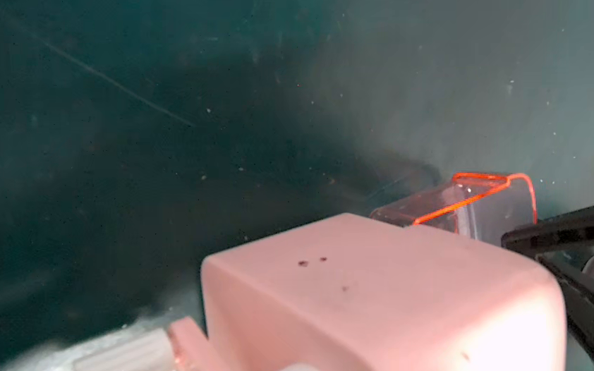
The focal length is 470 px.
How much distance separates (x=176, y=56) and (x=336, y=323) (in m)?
0.076

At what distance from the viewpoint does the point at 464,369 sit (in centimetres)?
8.4

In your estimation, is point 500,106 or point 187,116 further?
point 500,106

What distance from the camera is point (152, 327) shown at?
0.130 metres

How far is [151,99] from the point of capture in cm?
12.4

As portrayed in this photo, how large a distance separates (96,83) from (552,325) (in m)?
0.117

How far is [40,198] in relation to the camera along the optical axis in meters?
0.113

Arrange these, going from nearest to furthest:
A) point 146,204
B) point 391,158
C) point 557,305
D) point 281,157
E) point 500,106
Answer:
1. point 557,305
2. point 146,204
3. point 281,157
4. point 391,158
5. point 500,106

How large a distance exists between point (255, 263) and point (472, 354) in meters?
0.057

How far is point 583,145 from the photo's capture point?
0.869ft

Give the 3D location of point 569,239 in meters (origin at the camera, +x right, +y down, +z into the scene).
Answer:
(0.095, 0.018, 0.152)

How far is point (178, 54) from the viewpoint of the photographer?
0.415ft

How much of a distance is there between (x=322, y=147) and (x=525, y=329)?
0.083 metres

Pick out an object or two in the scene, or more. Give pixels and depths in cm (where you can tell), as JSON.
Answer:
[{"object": "tray", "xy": [480, 208]}, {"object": "sharpener", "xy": [386, 352], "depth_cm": 8.1}]

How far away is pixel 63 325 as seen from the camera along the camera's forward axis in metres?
0.119

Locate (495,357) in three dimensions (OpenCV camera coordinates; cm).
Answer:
(4.0, 3.2, 8.9)

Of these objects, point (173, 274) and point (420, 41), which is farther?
point (420, 41)

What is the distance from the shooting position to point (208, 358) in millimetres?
111
